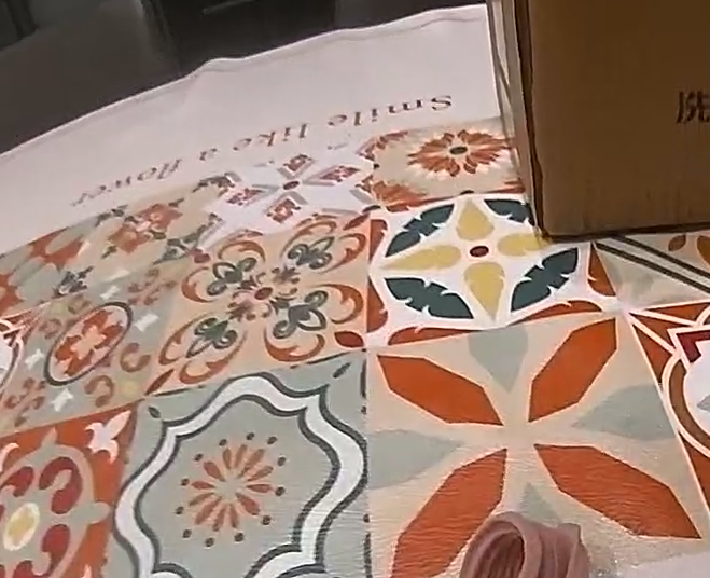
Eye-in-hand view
sensor-to-point at (287, 281) distance = 28.2 cm
farther from camera (the point at (195, 80) vs the point at (184, 162)) = the point at (195, 80)
3D dist the point at (436, 472) to the point at (195, 80) = 55.0 cm
the point at (662, 195) / the point at (287, 281) distance = 15.5 cm
dist the point at (59, 472) to the point at (184, 162) = 25.9 cm
farthest of the point at (436, 472) and the point at (662, 195) = the point at (662, 195)
the point at (59, 472) camera depth = 23.0 cm
